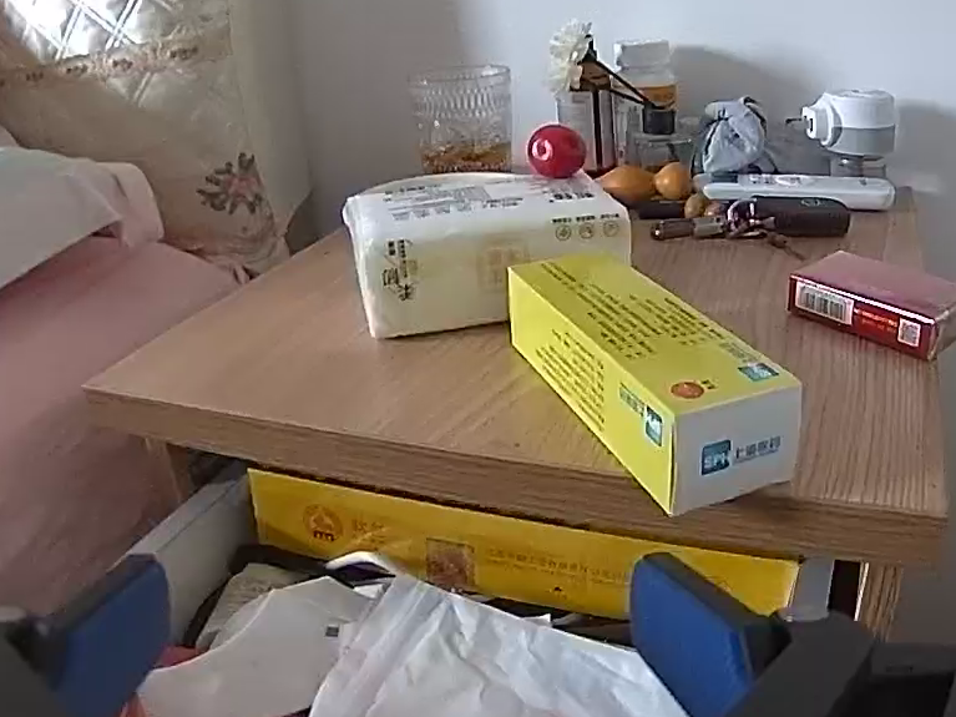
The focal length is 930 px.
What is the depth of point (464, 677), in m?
0.389
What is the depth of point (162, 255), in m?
0.740
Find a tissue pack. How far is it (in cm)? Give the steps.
Location: (486, 248)
Edges: (354, 266), (631, 223)
Span in pixels = sqrt((631 - 354)^2 + (266 - 223)^2) = 280 px
Physical span: about 14.0 cm
Depth = focal length * physical span / span in pixels = 930 * 14.0 / 280 = 46.5 cm
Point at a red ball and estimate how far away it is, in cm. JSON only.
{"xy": [554, 150], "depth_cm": 48.8}
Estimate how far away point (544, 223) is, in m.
0.452
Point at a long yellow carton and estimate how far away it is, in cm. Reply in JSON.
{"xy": [648, 373], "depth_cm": 31.9}
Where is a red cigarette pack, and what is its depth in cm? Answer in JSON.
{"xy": [878, 306], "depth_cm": 39.7}
